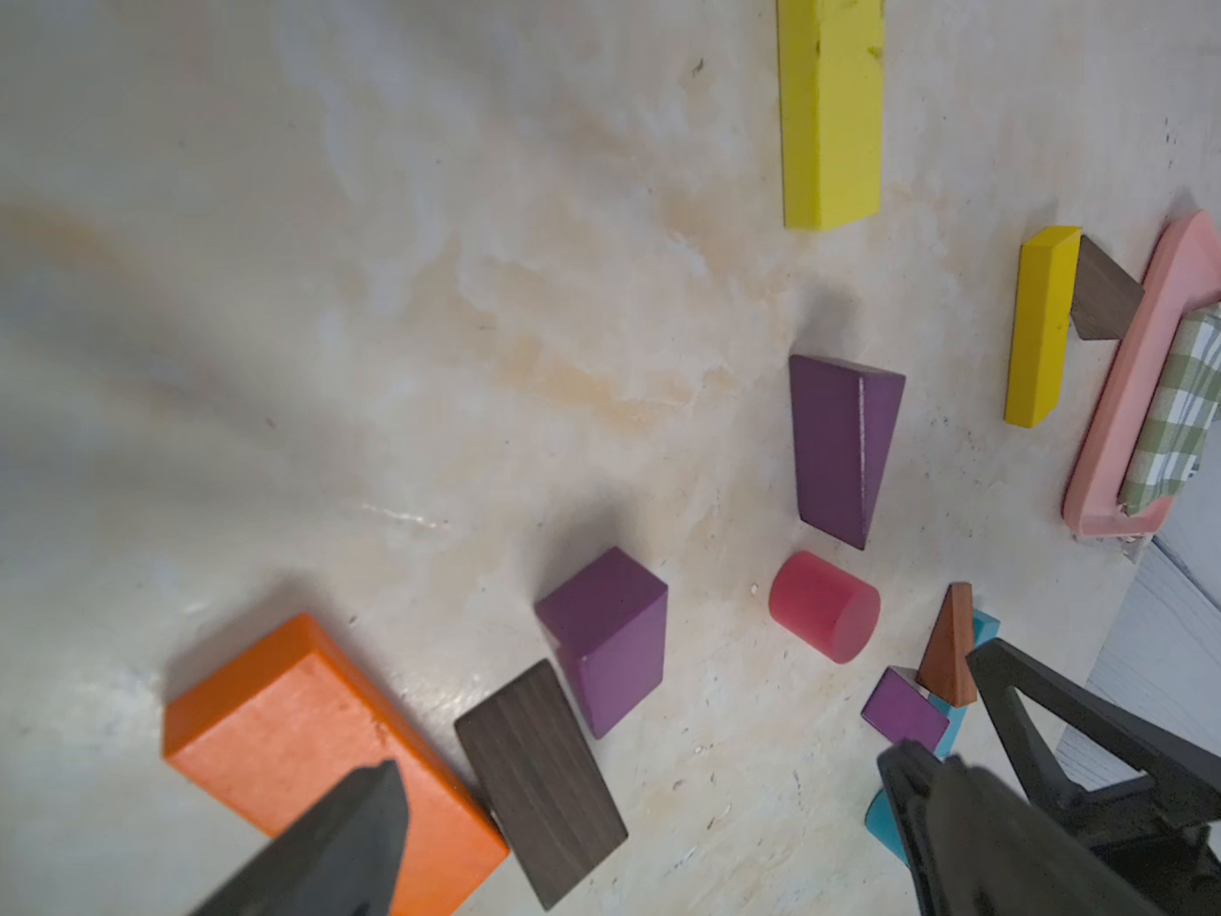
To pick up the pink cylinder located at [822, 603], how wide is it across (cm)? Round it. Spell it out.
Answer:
Four centimetres.
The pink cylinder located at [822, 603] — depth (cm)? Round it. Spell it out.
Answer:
Twenty-one centimetres.
